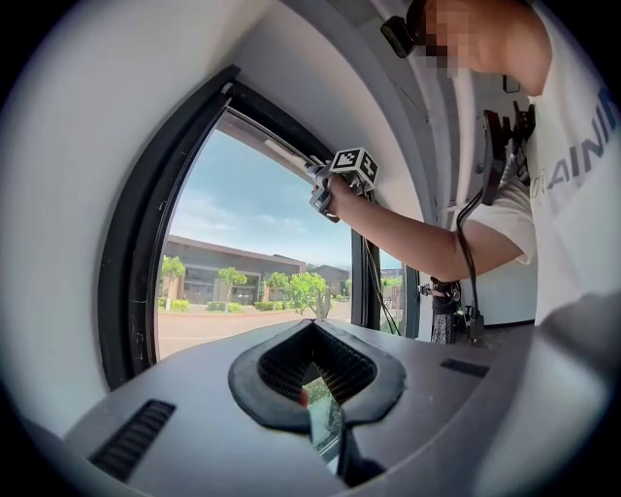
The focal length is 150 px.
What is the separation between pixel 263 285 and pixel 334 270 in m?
0.37

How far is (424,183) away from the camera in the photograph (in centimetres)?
107.3

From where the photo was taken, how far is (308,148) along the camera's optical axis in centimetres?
49.4

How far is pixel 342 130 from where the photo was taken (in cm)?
53.9

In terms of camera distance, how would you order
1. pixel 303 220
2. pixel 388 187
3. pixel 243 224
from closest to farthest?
pixel 243 224, pixel 303 220, pixel 388 187

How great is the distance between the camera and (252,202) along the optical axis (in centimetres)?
44.8

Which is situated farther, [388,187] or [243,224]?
[388,187]

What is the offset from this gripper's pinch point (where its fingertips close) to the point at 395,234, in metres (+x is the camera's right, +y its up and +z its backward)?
(0.162, 0.081, -0.164)

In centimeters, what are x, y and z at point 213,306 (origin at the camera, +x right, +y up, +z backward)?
(-25.6, -15.3, -32.9)

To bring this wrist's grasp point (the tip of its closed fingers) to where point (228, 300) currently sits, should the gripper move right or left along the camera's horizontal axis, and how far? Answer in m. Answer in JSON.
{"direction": "left", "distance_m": 0.237}

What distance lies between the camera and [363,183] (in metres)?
0.29

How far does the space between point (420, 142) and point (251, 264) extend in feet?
3.91

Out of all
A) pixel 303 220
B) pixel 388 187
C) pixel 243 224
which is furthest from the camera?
pixel 388 187

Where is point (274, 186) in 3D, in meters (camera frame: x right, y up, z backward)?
(-0.139, 0.226, -0.513)

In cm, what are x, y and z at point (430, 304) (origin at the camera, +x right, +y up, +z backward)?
(230.3, -110.0, -229.7)

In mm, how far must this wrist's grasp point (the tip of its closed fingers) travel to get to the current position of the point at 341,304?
659

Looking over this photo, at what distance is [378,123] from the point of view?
47.4 centimetres

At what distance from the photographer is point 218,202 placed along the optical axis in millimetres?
368

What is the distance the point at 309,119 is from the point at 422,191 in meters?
1.28

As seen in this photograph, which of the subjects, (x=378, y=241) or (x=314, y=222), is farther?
(x=314, y=222)

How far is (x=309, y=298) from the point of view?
0.57 metres

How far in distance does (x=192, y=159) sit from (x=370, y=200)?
86.8cm

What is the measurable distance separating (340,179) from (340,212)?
2.91 inches

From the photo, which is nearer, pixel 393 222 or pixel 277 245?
pixel 393 222

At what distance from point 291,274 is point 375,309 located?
48.7 centimetres

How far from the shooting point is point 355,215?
300 millimetres

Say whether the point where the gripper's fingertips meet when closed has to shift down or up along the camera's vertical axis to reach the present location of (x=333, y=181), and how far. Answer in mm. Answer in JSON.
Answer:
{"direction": "up", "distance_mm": 201}
